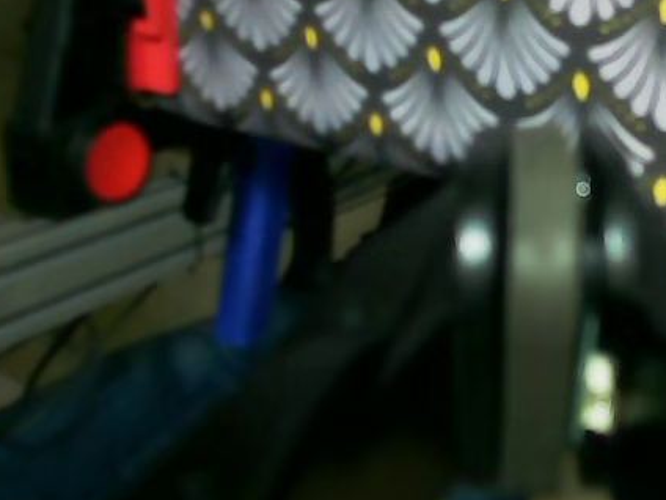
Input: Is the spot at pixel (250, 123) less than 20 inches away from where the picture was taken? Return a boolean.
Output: True
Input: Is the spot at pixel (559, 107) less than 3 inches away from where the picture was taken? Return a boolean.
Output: False
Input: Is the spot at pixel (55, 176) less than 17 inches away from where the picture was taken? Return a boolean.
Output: True
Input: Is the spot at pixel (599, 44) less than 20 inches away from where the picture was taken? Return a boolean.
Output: True
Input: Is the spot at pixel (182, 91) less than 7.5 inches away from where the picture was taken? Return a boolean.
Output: False
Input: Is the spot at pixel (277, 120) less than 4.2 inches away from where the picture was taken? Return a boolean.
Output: False
